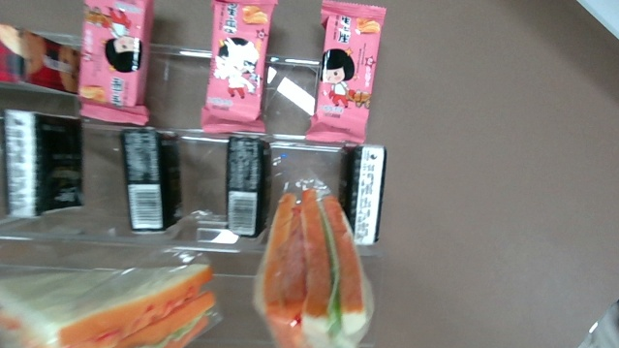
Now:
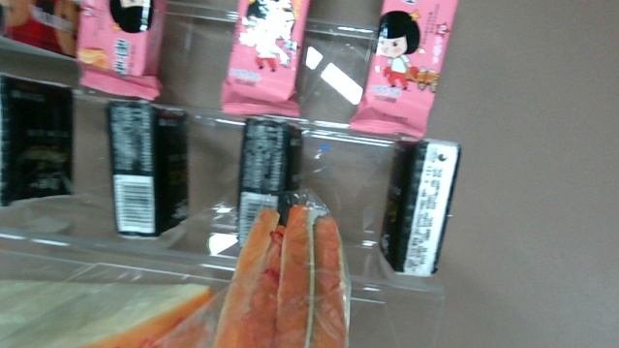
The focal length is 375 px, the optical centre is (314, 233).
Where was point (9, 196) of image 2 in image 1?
[41, 207]
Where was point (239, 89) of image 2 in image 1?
[216, 113]
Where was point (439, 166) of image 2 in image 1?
[371, 163]
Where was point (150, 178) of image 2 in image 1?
[157, 186]
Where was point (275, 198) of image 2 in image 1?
[255, 194]
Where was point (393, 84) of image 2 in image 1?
[337, 104]
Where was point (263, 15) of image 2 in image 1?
[232, 55]
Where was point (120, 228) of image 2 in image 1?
[134, 226]
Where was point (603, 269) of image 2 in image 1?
[514, 239]
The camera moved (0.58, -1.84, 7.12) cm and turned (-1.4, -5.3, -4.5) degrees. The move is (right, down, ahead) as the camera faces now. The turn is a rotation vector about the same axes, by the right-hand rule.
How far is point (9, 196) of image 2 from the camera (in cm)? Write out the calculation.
Same point in image 1: (41, 207)
Lens distortion: small
Without the rotation = (41, 207) rotated by (1.4, 5.3, 4.5) degrees = (93, 181)
Disparity in x = 93 - 9 = 84 px
Pixels from centre = 93 - 314 = -221 px
Depth = (focal length · move right - pixels from centre · move ahead) / disparity = (375 · 0.58 - (-221) · 7.12) / 84 = (217.5 - (-1573.52)) / 84 = 1791.02 / 84 = 21.3 cm
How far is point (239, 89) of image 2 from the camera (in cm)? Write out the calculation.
Same point in image 1: (216, 113)
Lens distortion: small
Without the rotation = (216, 113) rotated by (1.4, 5.3, 4.5) degrees = (261, 99)
Disparity in x = 261 - 239 = 22 px
Pixels from centre = 261 - 314 = -53 px
Depth = (focal length · move right - pixels from centre · move ahead) / disparity = (375 · 0.58 - (-53) · 7.12) / 22 = (217.5 - (-377.36)) / 22 = 594.86 / 22 = 27.0 cm
